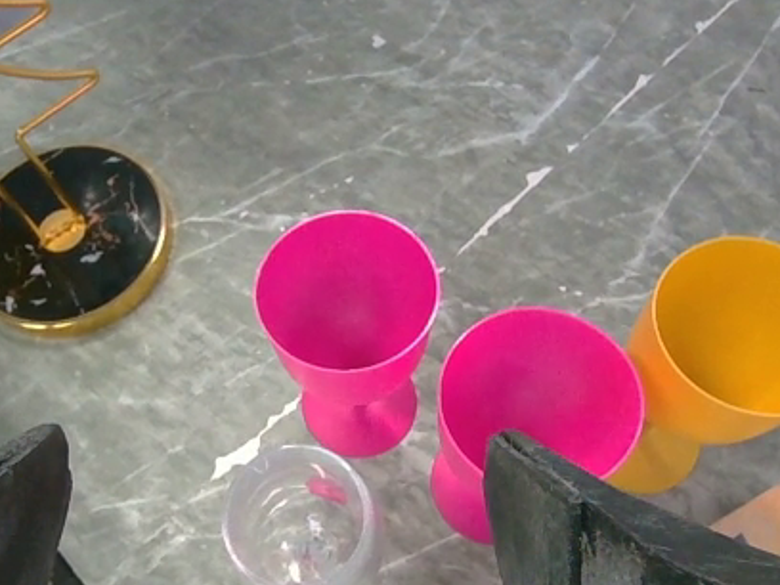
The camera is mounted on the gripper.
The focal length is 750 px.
Question: The brown coaster at pixel (773,522) closer than 20 centimetres to the fingertips?
Answer: No

Question: Quick one: is the pink cup at pixel (348,283) leftward of the tool tip?
Answer: No

Question: how far ahead of the gripper tips is the pink cup at pixel (348,283) along its axis
Say it as you would aloud.
Answer: Twenty centimetres

